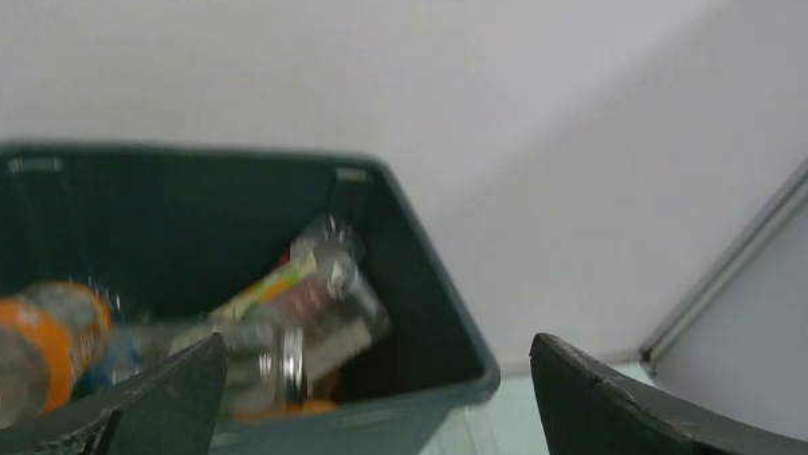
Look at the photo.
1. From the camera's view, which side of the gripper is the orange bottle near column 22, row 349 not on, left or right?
right
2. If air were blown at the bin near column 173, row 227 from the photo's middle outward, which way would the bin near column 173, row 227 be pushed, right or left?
left
